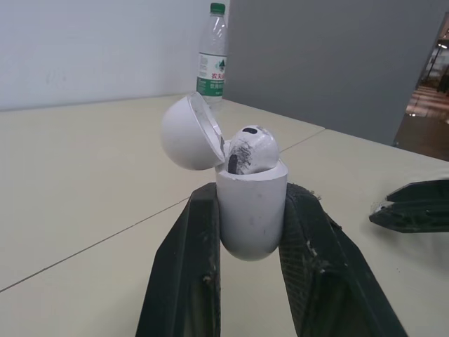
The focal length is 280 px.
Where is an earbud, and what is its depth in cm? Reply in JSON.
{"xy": [253, 147], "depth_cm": 7.3}
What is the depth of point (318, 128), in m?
0.63
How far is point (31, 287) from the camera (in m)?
0.18
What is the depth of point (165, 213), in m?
0.27
